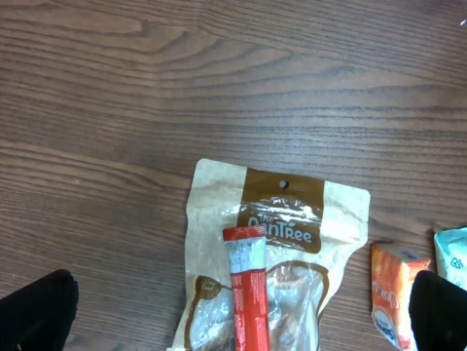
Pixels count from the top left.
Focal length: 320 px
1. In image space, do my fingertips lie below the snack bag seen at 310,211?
yes
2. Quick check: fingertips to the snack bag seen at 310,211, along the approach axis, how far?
15.5 cm
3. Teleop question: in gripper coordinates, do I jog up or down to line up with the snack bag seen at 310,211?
down
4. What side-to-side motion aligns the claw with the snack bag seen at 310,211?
6.0 cm to the right
